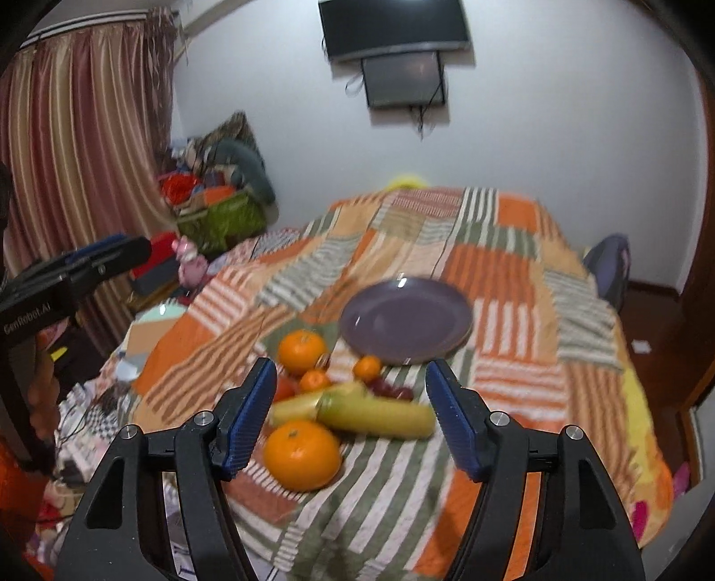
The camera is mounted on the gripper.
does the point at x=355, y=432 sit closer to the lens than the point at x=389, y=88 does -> yes
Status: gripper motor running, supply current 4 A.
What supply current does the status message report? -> The reported supply current is 4 A.
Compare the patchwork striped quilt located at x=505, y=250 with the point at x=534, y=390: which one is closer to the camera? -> the point at x=534, y=390
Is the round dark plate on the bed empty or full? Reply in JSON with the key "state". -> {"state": "empty"}
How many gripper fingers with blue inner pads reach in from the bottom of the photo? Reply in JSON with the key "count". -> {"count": 2}
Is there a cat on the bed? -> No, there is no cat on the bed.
